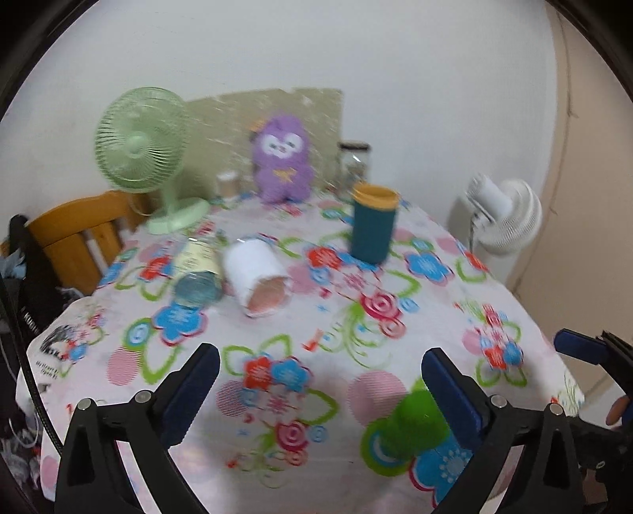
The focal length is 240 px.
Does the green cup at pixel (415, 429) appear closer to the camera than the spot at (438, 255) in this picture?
yes
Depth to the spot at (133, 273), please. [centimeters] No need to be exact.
35cm
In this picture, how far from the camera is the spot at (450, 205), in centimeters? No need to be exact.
79cm
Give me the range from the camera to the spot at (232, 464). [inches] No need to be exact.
6in
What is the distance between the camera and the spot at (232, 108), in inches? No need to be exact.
19in
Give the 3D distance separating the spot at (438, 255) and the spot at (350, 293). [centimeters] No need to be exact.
19cm
